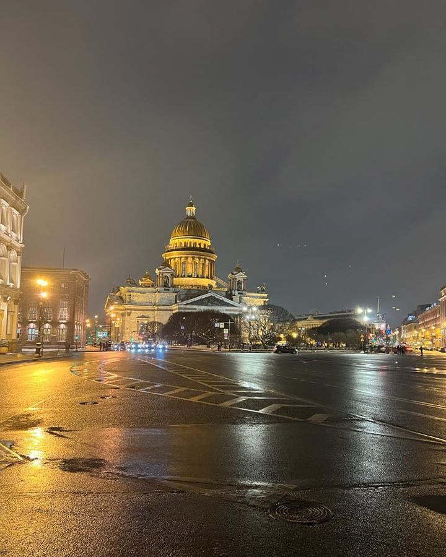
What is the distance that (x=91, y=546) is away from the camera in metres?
4.35

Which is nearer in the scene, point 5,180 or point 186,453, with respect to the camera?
point 186,453

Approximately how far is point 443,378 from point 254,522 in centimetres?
2405

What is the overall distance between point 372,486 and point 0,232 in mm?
50853

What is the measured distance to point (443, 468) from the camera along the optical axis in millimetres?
7055

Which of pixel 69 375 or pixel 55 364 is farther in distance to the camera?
pixel 55 364

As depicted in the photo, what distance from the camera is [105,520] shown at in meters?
4.90

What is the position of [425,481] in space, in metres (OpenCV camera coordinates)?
(2.64, 2.64, 6.39)

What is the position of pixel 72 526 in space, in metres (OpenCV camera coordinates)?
(-1.45, 2.40, 4.74)

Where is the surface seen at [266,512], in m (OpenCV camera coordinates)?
(0.45, 2.47, 5.18)

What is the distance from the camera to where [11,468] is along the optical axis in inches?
274

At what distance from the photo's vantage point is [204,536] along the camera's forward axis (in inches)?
179

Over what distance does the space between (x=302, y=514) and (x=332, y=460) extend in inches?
98.5

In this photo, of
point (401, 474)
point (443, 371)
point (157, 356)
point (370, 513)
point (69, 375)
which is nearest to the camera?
point (370, 513)

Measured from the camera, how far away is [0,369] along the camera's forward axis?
29.4m

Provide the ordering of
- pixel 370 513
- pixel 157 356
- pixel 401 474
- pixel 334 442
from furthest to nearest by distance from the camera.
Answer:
pixel 157 356, pixel 334 442, pixel 401 474, pixel 370 513

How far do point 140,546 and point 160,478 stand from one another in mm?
2090

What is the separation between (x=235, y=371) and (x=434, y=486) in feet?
73.6

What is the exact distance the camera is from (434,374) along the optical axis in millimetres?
29719

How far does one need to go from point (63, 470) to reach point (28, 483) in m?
0.66

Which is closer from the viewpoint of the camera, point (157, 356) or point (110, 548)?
point (110, 548)

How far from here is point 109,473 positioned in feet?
21.8

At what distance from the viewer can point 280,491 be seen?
5.92 metres
